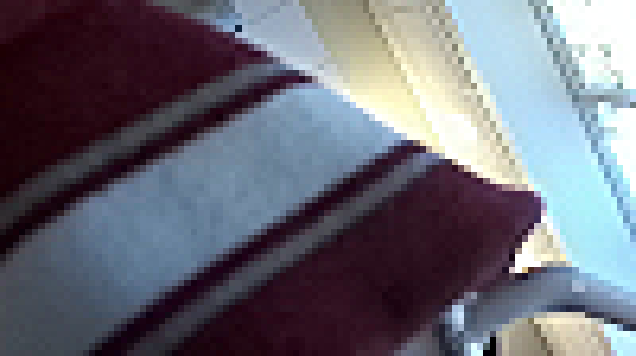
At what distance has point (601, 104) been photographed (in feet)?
7.633

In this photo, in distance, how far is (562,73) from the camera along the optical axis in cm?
235.1

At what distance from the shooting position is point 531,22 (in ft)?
7.418

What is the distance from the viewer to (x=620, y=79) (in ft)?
7.161

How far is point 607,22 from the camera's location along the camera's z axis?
2065 mm
